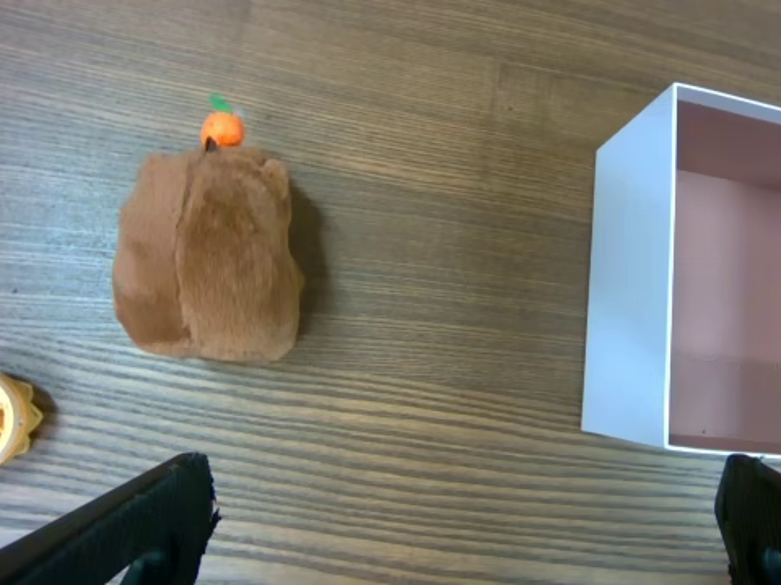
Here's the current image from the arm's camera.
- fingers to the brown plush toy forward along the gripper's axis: 12.8cm
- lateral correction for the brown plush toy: left
